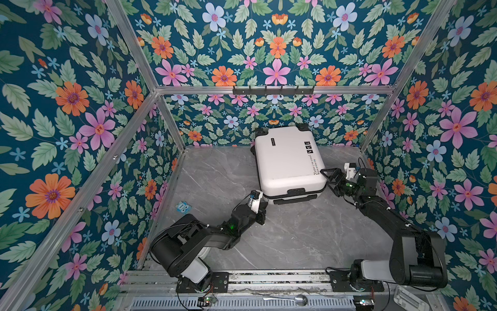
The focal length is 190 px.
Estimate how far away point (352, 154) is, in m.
1.19
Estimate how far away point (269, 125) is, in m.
1.14
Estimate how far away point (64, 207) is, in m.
0.54
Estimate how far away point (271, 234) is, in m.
0.88
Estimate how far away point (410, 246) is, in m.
0.44
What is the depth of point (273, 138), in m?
0.96
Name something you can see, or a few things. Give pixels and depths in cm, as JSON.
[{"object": "black hook rail", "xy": [249, 90], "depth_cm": 93.7}, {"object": "metal spoon", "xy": [301, 300], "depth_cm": 68.6}]
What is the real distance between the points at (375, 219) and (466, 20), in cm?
73.5
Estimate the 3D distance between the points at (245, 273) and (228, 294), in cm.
9.6
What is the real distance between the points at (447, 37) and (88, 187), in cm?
133.3
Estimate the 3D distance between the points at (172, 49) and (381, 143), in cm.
116.2
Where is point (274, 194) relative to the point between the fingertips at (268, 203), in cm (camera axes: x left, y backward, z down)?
-2.9, 1.4, -4.2
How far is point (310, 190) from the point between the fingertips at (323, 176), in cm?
8.7
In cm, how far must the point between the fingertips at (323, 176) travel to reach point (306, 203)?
18.2
